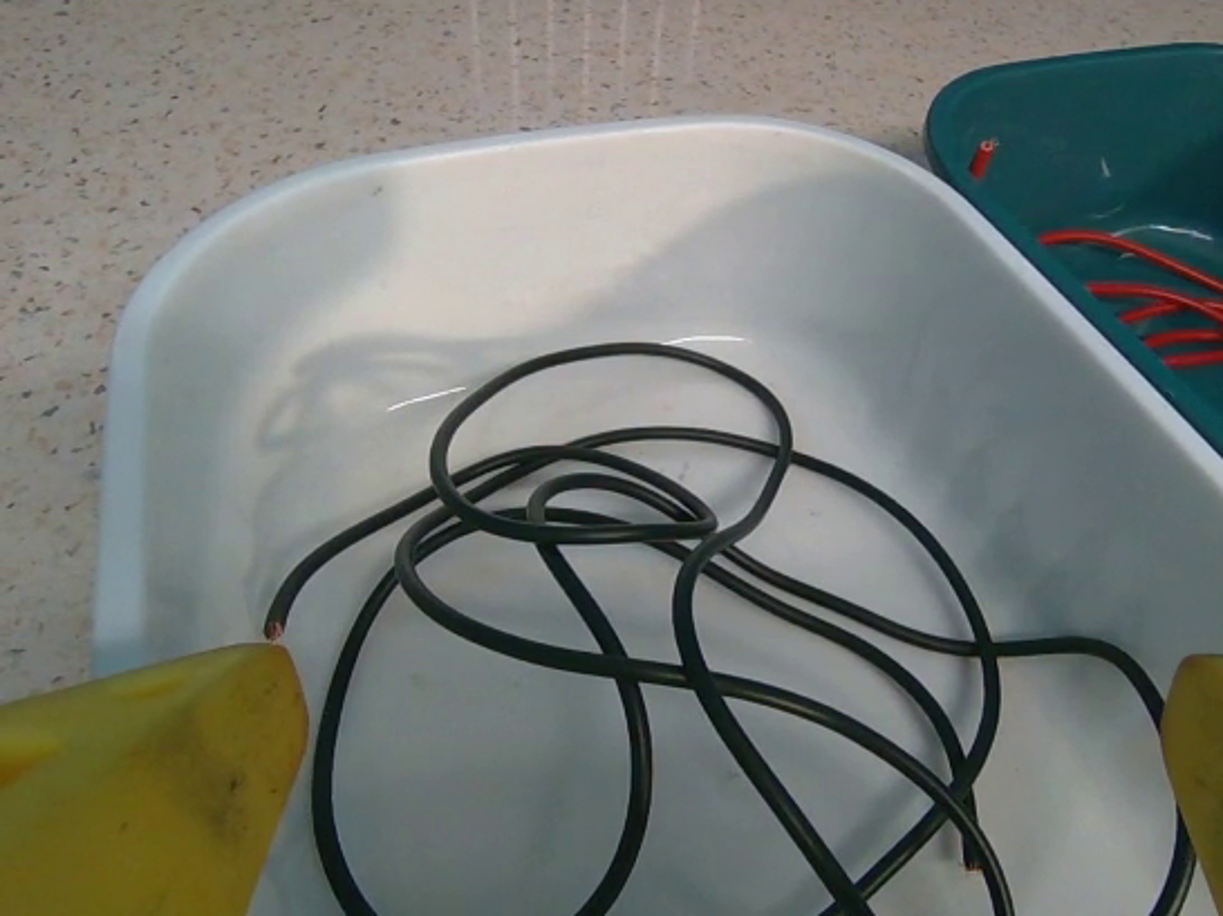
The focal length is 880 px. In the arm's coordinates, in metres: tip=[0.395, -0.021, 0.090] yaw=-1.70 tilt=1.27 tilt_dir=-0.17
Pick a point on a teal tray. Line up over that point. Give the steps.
Teal tray: pixel (1165, 137)
Going straight down, the gripper lands at: (671, 902)
Error right in the image: about 0.145 m
Error up in the image: about 0.211 m
Image right, in the arm's axes = (cos(yaw), sin(yaw)) = (cos(-1.70), sin(-1.70)) = (-0.129, -0.992)
Image up, in the arm's axes = (-sin(yaw), cos(yaw)) = (0.992, -0.129)
Move = error right * image right + error up * image up = 0.145 * (-0.129, -0.992) + 0.211 * (0.992, -0.129) = (0.191, -0.171) m
Goal = tip + move = (0.395, -0.021) + (0.191, -0.171) = (0.586, -0.192) m
Distance to move = sqrt(0.191^2 + (-0.171)^2) = 0.256 m
Lined up to begin with (within 0.02 m)? 0.256 >= 0.02, so no
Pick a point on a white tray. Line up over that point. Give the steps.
White tray: pixel (269, 294)
Going straight down, the gripper lands at: (671, 902)
Error right in the image: about -0.086 m
Error up in the image: about 0.088 m
Image right, in the arm's axes = (cos(yaw), sin(yaw)) = (cos(-1.70), sin(-1.70)) = (-0.129, -0.992)
Image up, in the arm's axes = (-sin(yaw), cos(yaw)) = (0.992, -0.129)
Move = error right * image right + error up * image up = -0.086 * (-0.129, -0.992) + 0.088 * (0.992, -0.129) = (0.098, 0.074) m
Goal = tip + move = (0.395, -0.021) + (0.098, 0.074) = (0.493, 0.053) m
Distance to move = sqrt(0.098^2 + 0.074^2) = 0.123 m
Lined up to begin with (within 0.02 m)? 0.123 >= 0.02, so no
